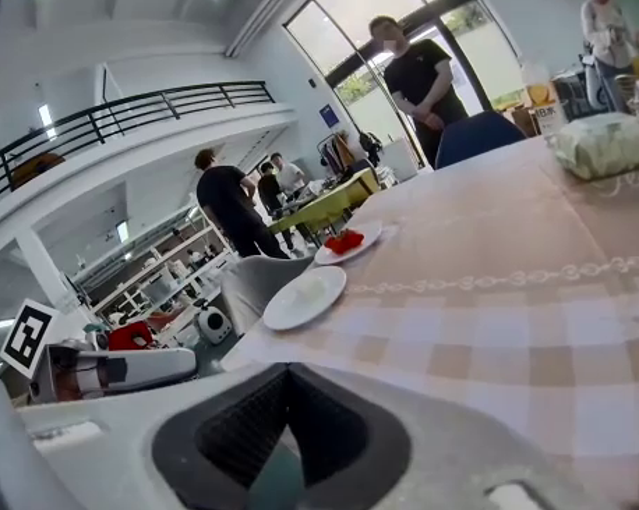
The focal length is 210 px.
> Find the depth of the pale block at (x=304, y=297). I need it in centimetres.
33.7 cm
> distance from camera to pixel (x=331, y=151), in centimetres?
405.4 cm
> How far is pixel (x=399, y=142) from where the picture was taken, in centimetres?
352.2 cm
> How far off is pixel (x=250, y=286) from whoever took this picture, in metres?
0.876 m
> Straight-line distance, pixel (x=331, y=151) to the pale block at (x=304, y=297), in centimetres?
431.8 cm
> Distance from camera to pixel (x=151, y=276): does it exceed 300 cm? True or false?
False
